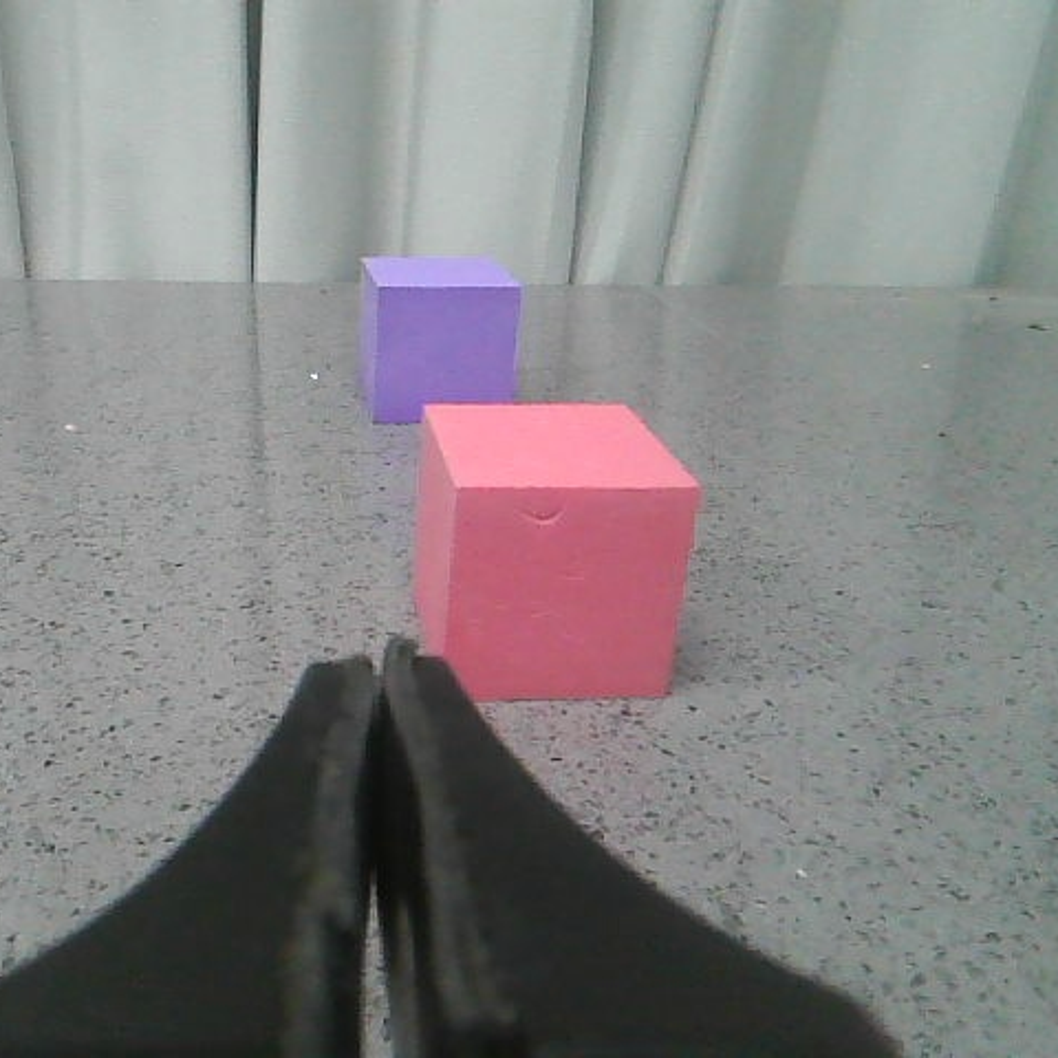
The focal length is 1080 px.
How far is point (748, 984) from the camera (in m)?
0.06
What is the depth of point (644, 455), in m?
0.27
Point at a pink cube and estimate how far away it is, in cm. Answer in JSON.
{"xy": [556, 508], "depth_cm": 25.4}
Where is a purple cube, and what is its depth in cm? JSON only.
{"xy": [439, 314], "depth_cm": 44.5}
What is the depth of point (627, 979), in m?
0.06
